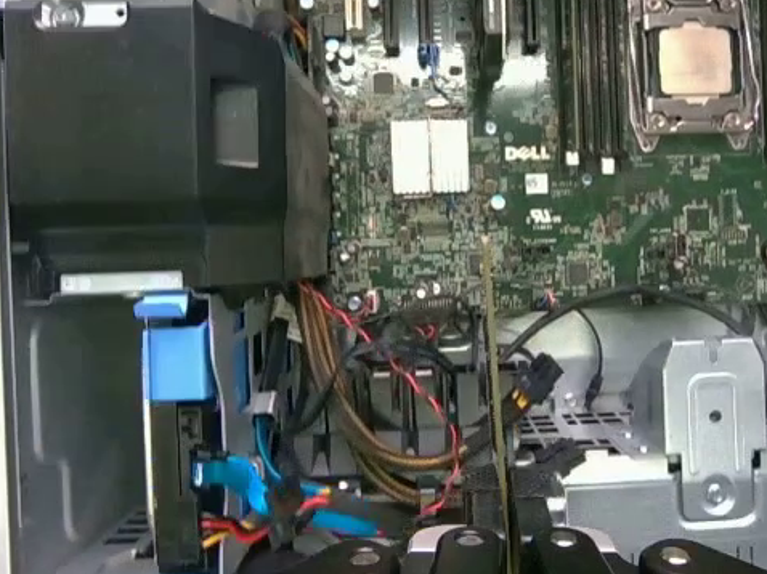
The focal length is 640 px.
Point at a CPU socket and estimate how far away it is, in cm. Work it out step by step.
Pixel: (693, 80)
Opposite edges: (629, 66), (753, 66)
Size in the image = 753 - 629 = 124 px
Real size ≈ 7.6 cm
Distance from the camera = focal length × real size / size in the image = 640 × 7.6 / 124 = 39.2 cm
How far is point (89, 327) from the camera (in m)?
0.27
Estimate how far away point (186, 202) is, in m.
0.22
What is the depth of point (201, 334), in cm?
23.2
